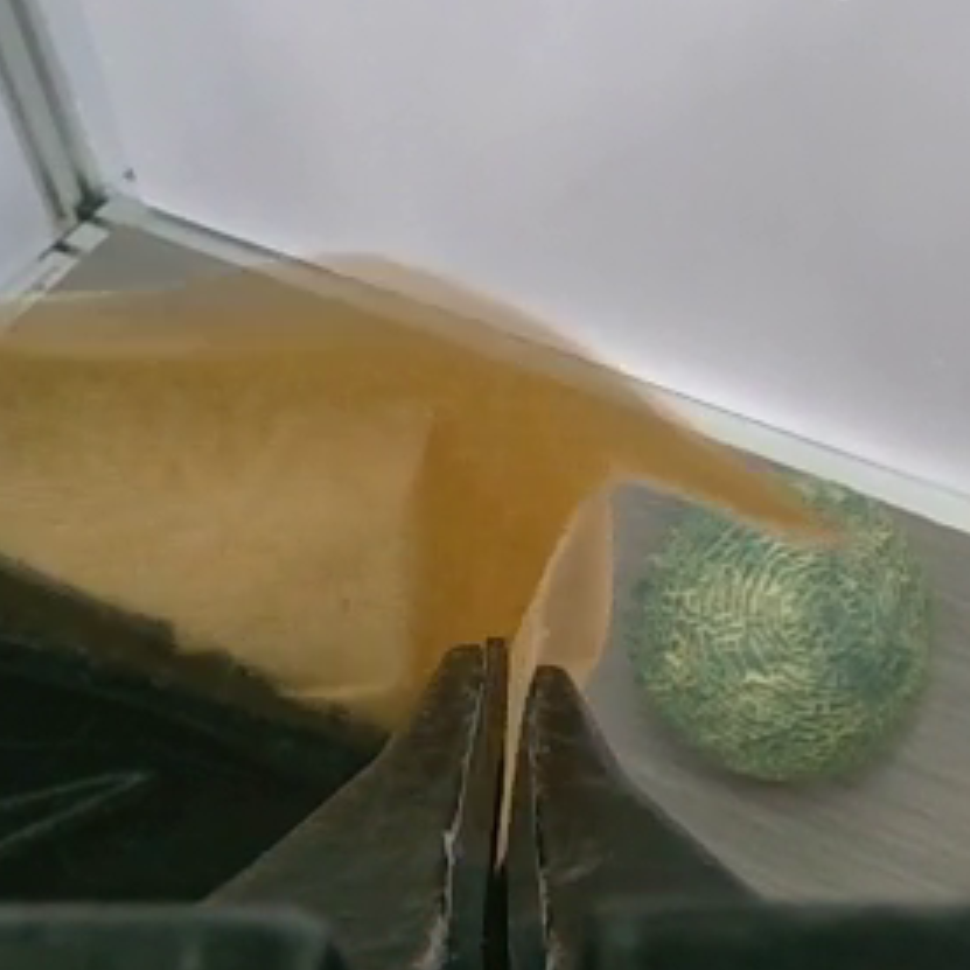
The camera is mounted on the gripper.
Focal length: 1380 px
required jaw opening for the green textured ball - 11 cm
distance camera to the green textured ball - 49 cm
